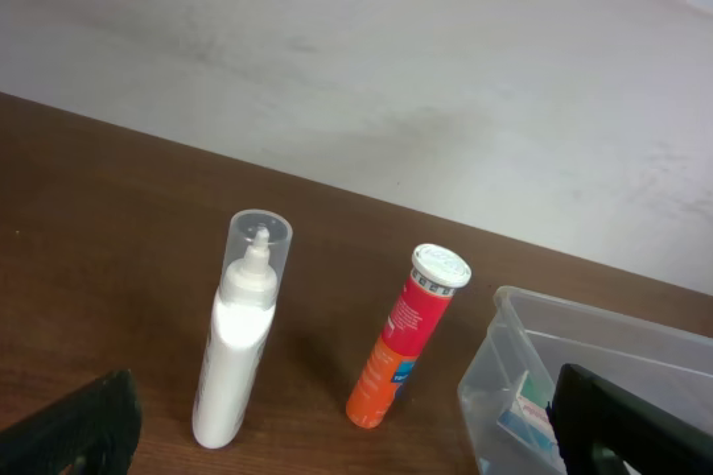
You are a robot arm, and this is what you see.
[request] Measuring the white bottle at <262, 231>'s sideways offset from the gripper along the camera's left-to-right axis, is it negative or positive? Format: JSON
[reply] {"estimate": "negative"}
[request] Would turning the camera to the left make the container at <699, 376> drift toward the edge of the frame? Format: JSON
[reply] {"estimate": "yes"}
